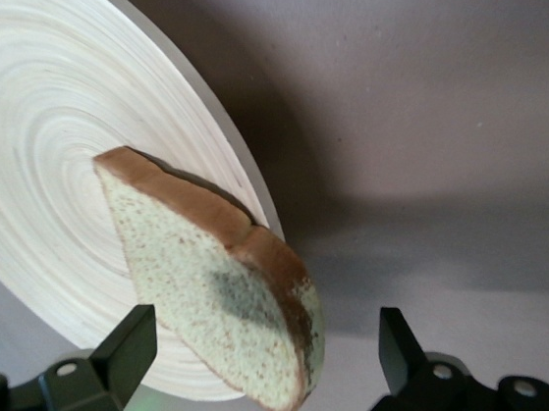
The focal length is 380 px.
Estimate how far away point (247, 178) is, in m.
0.151
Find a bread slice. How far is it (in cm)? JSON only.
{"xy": [227, 285], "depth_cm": 15.9}
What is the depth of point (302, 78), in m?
0.165
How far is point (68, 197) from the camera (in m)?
0.260
